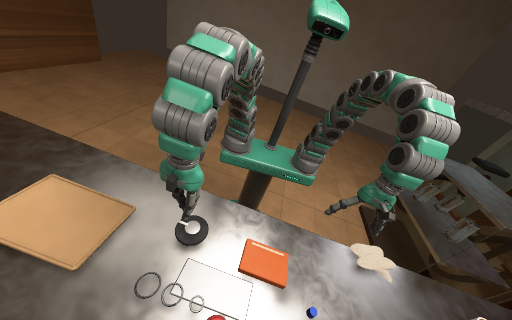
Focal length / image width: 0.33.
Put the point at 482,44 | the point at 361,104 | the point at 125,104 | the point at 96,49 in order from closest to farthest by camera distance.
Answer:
the point at 361,104 → the point at 125,104 → the point at 96,49 → the point at 482,44

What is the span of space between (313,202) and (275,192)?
0.481 meters

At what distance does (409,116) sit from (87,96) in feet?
11.204

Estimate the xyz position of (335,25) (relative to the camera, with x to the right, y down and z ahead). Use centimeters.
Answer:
(31.5, -53.3, 73.6)

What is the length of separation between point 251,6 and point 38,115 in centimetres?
479.2

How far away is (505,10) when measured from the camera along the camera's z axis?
377.5cm

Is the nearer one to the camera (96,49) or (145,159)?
(145,159)

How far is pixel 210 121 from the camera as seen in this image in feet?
0.976

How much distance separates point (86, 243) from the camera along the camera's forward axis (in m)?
0.527

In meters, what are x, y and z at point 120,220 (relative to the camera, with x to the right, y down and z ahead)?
(-0.439, 0.196, 0.602)

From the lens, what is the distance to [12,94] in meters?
2.098

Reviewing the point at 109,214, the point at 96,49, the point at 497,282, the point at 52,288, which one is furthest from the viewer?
the point at 96,49

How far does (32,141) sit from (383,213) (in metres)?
1.252

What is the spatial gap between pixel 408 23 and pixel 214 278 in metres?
6.125

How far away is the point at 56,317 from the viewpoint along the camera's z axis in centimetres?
41.3

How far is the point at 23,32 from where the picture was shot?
239.0 centimetres

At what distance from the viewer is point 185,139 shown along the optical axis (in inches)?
11.81

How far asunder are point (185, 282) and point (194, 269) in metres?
0.039

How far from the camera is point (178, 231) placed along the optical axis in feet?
2.003

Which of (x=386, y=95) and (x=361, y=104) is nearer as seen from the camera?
(x=386, y=95)

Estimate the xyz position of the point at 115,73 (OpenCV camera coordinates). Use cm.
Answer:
(-246.5, -151.7, 325.9)

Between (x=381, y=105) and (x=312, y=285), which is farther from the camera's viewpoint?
(x=381, y=105)

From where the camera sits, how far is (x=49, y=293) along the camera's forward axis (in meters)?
0.438
